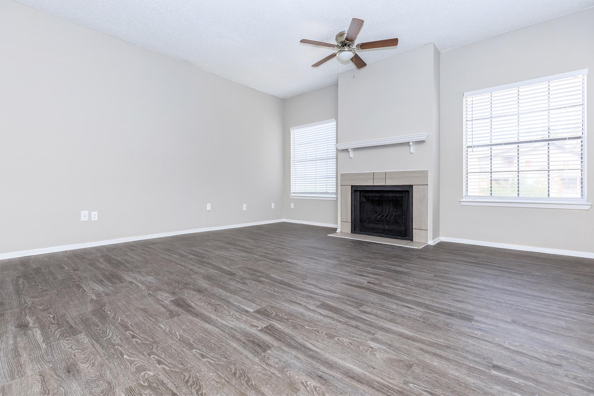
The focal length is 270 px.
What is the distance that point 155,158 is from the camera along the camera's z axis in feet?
13.0

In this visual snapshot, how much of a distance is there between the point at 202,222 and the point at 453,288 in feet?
12.5

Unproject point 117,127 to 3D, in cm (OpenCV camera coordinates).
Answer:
(-242, -95, 359)

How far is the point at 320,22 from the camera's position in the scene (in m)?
3.21

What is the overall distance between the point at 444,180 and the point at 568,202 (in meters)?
1.30

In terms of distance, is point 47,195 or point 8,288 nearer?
point 8,288

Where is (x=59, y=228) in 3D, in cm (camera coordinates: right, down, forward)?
(-279, 35, 313)

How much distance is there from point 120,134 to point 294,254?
112 inches

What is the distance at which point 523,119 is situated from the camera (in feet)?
10.9

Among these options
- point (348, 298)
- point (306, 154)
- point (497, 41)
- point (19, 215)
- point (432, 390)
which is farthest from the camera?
point (306, 154)

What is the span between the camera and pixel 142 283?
211 cm

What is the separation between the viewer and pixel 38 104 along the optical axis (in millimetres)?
2988

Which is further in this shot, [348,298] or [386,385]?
[348,298]

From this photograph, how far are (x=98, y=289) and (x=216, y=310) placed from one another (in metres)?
1.02

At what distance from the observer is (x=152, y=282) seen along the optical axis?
2.12 meters

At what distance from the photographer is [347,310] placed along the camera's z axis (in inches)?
65.0

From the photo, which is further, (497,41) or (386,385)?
(497,41)

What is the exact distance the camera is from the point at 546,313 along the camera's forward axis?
162 cm

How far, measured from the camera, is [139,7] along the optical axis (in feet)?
9.68

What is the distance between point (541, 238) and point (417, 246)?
1.39 m

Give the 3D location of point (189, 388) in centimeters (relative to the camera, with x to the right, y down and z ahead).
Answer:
(-40, 71, 99)

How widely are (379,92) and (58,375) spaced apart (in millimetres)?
4450

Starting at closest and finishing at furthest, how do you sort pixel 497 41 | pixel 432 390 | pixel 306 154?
1. pixel 432 390
2. pixel 497 41
3. pixel 306 154
